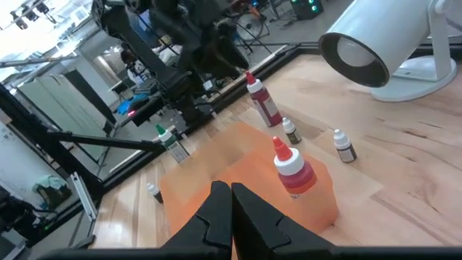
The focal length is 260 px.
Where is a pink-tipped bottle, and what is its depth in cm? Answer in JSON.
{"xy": [260, 96], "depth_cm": 50.4}
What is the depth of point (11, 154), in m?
3.614
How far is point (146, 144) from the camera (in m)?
0.780
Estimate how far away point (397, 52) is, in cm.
32.0
